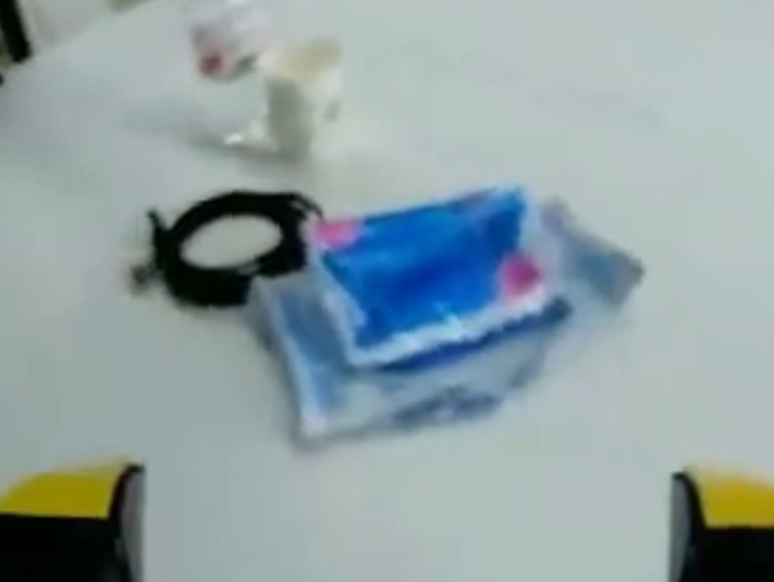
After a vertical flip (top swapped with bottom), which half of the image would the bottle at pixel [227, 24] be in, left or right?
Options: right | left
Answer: left
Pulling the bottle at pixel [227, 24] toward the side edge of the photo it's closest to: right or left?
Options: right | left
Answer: left
